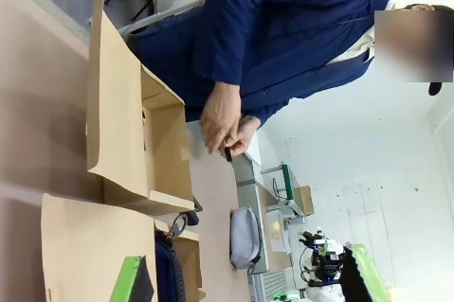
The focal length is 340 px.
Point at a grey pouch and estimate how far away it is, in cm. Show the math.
Pixel: (246, 237)
Endpoints: (246, 208), (246, 268)
Apparent size = 268 − 208 = 60 px
True size ≈ 21.0 cm
Depth = focal length × true size ÷ apparent size = 340 × 21.0 ÷ 60 = 119.0 cm
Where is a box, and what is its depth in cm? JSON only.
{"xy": [137, 146], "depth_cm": 50.3}
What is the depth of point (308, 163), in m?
3.883
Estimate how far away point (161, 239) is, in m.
0.550
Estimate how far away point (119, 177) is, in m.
0.408
